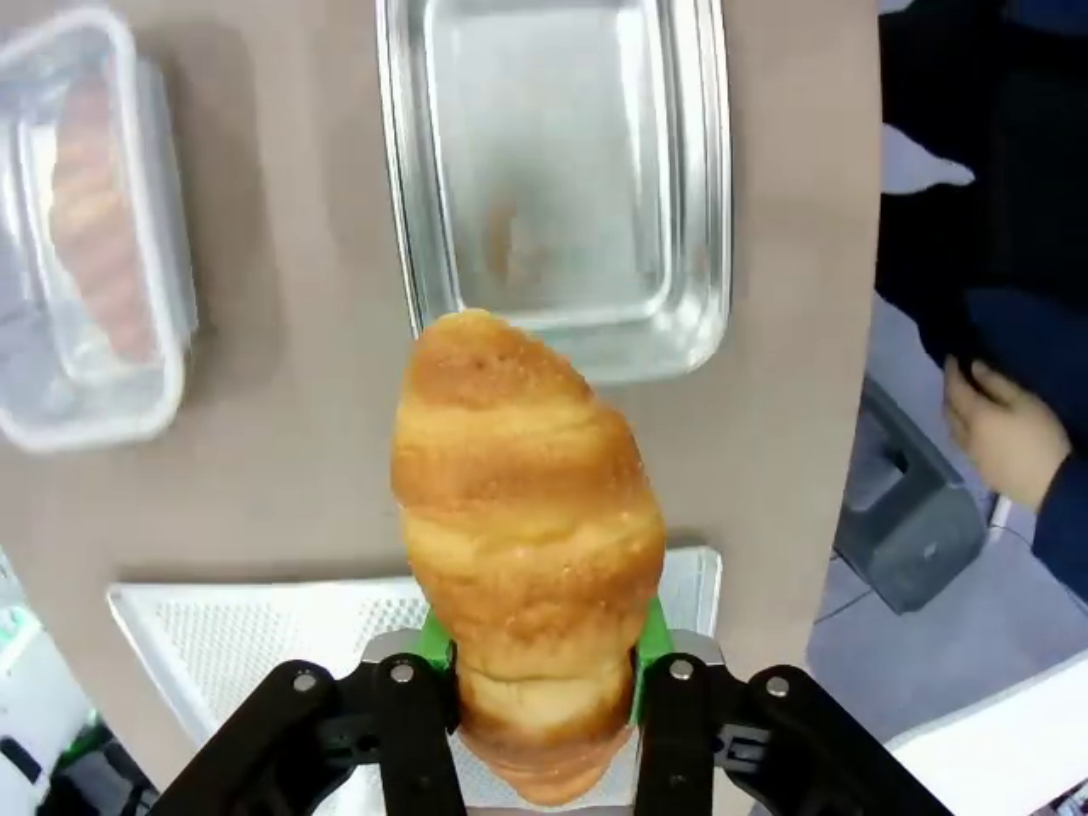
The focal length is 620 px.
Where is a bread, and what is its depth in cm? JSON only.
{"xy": [534, 527], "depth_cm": 10.0}
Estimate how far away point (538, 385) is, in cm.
10.3
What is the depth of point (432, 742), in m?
0.083
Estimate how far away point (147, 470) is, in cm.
31.1
